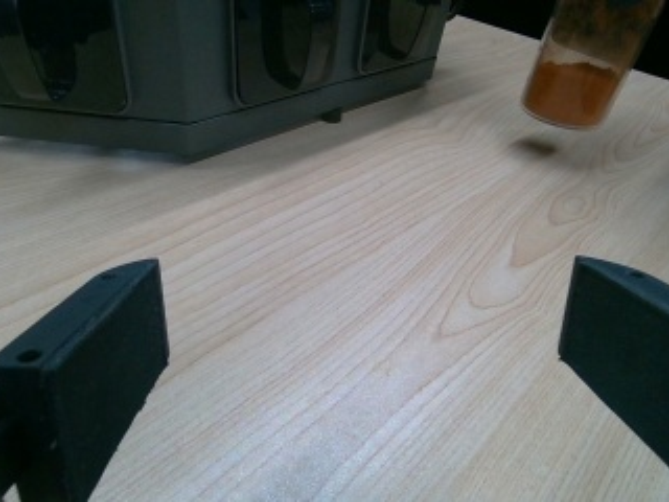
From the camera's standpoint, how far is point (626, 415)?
82 mm

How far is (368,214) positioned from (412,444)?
12.0cm

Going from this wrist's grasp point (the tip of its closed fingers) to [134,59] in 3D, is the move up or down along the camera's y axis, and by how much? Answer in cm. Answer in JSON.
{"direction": "up", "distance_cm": 9.5}

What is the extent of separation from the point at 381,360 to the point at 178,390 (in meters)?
0.069

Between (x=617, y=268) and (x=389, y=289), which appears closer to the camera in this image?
(x=617, y=268)

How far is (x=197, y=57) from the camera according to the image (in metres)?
0.208

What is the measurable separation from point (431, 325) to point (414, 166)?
0.411 ft

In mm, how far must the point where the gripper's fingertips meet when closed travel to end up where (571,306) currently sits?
48

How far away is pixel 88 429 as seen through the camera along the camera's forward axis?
66 millimetres

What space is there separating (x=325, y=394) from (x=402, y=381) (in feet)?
0.090

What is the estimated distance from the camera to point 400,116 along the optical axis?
33.0 centimetres

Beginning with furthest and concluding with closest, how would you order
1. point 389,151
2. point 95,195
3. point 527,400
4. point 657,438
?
point 389,151 → point 95,195 → point 527,400 → point 657,438

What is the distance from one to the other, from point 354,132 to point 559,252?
144 mm

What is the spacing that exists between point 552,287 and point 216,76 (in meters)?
0.186

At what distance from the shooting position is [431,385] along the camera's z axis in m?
0.156

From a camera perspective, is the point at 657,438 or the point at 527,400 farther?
the point at 527,400

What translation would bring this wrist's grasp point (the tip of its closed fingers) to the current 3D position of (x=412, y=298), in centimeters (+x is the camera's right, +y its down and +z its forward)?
(2.7, 1.2, 7.4)

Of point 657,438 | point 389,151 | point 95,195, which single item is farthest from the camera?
point 389,151

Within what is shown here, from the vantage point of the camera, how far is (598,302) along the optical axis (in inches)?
3.39

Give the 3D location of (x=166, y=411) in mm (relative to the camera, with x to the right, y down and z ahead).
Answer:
(-52, 49, 137)

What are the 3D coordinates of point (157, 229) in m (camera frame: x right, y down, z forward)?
(-0.080, -0.010, 0.202)

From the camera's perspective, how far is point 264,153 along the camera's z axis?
0.264 metres

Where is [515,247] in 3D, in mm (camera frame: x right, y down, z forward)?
(87, -2, 223)

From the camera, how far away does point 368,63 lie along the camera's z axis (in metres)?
0.303

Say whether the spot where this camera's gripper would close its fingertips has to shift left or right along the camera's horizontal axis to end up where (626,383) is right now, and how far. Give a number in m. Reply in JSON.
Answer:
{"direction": "right", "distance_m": 0.046}

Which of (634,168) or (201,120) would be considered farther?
(634,168)

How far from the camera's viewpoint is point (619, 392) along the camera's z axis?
0.083 meters
